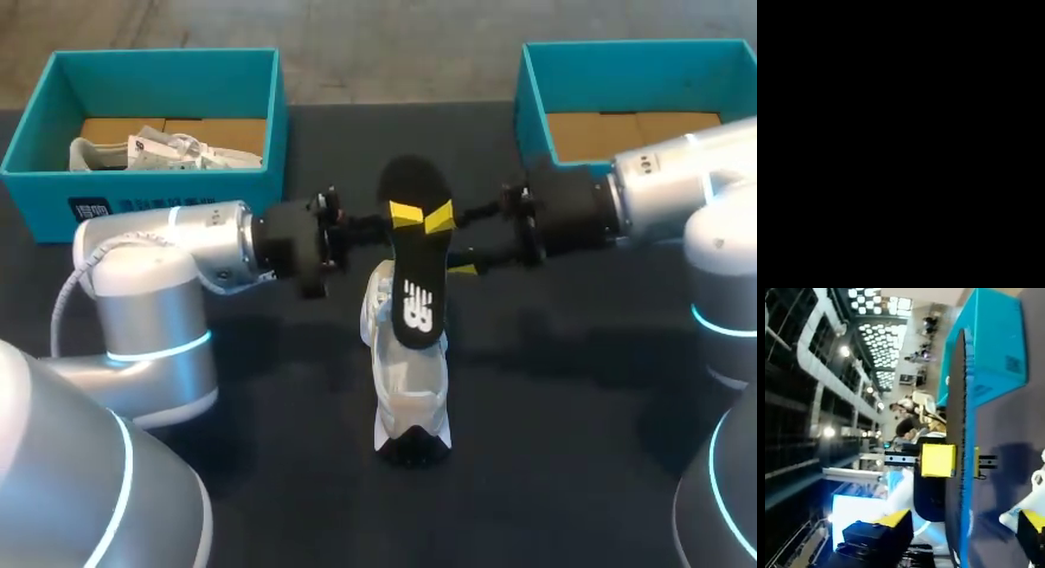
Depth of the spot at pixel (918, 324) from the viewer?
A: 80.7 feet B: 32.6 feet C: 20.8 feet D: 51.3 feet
C
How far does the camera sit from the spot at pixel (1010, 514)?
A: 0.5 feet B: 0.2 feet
A
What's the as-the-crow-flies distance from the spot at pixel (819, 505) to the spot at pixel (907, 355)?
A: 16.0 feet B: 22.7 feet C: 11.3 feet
B
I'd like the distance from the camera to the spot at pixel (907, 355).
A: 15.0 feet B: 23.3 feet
B
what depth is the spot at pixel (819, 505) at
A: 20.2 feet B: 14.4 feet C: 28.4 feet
A
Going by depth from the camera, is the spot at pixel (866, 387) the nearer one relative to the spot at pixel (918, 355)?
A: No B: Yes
A
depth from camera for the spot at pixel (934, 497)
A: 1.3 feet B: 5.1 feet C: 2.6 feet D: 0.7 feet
D
